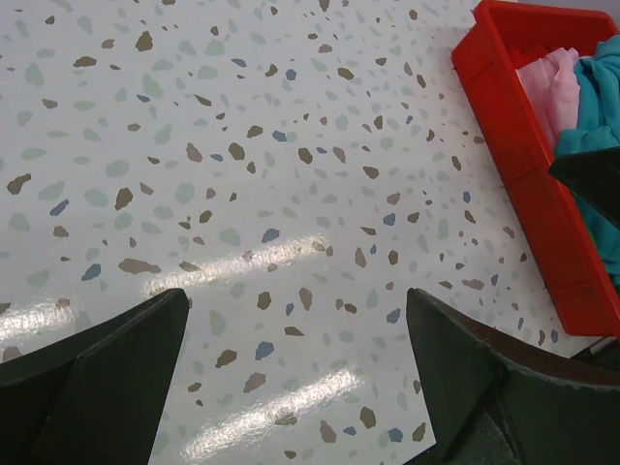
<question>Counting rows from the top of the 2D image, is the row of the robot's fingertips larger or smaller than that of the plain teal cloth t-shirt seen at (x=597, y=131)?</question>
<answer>The row number is larger for the robot's fingertips.</answer>
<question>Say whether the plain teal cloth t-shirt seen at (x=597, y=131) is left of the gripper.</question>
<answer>no</answer>
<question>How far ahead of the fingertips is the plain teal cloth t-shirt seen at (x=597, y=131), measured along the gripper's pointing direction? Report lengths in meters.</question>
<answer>0.284 meters from the fingertips.</answer>
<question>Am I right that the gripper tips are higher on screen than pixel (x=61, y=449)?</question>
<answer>Yes.</answer>
